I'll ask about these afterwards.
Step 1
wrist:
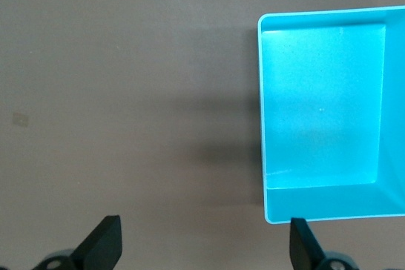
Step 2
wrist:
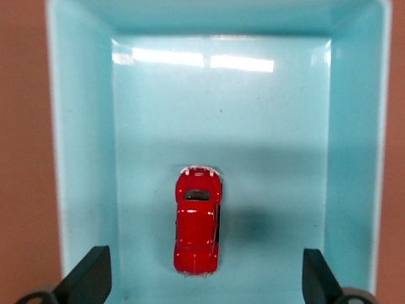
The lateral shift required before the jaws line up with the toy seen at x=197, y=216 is 0.019 m left.
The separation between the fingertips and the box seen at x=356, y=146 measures 0.168 m.
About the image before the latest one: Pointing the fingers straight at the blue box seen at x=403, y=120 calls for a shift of 0.298 m right and 0.025 m up.
